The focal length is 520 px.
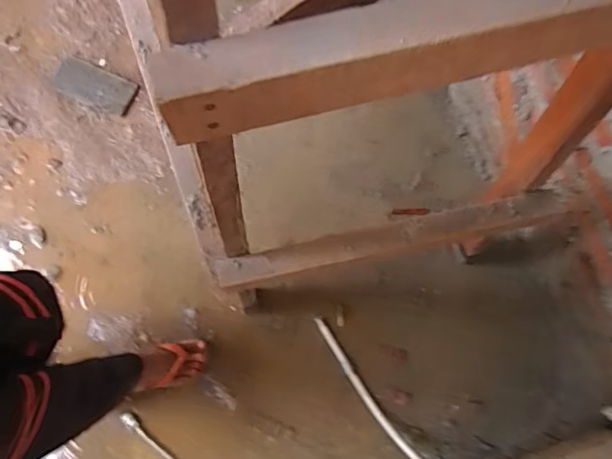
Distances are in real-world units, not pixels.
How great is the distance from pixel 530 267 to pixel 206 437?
0.841m

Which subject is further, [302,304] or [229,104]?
[302,304]

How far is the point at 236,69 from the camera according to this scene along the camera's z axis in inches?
12.85

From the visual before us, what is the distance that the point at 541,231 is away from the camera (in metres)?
1.215

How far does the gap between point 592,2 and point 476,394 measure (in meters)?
1.001

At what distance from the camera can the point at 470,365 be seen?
1199 millimetres

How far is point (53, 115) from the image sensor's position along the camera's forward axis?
1238 millimetres

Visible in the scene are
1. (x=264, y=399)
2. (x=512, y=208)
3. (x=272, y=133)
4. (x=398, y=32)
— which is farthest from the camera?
(x=272, y=133)

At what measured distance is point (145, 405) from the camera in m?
1.132

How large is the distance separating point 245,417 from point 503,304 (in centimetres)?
66.3

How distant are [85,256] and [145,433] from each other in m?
0.426

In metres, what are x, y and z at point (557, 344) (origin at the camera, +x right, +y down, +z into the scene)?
(0.576, 0.264, 1.210)

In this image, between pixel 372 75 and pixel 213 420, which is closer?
pixel 372 75

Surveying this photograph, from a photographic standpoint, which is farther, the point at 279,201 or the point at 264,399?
the point at 279,201

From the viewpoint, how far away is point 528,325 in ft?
4.063

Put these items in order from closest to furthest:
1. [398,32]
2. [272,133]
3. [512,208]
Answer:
1. [398,32]
2. [512,208]
3. [272,133]

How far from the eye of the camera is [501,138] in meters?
1.253

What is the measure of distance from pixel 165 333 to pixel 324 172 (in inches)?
21.26

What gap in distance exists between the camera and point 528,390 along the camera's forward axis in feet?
3.882

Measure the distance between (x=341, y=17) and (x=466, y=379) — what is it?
3.389 feet

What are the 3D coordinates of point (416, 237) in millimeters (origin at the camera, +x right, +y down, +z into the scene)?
(172, 13, 813)

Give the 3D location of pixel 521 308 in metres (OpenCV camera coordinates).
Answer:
(0.509, 0.187, 1.243)

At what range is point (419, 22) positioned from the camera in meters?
0.338
